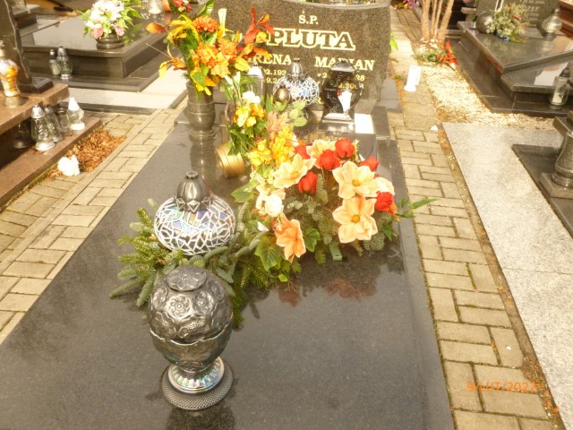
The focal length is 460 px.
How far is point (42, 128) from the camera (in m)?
2.894
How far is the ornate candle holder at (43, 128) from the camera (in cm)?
295.4
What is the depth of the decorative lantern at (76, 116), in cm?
324.9
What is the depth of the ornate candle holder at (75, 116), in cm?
324.9
